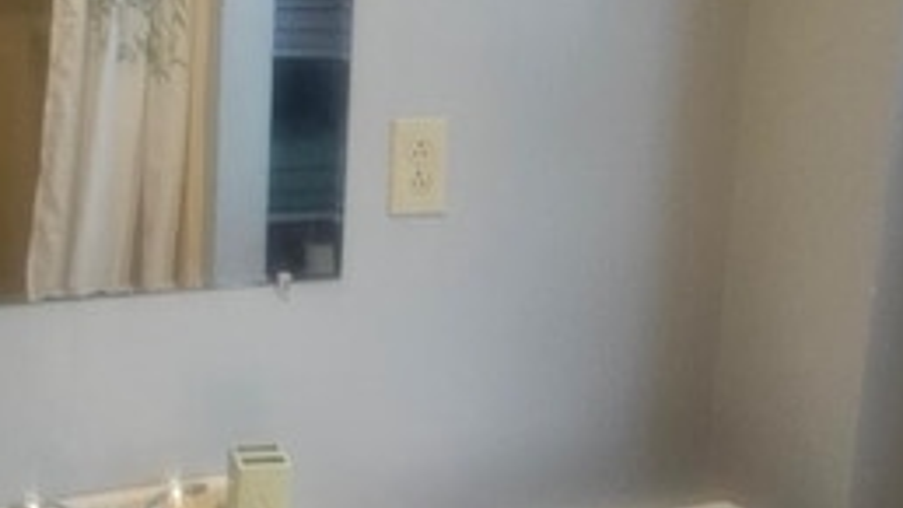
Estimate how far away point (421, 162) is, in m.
1.530
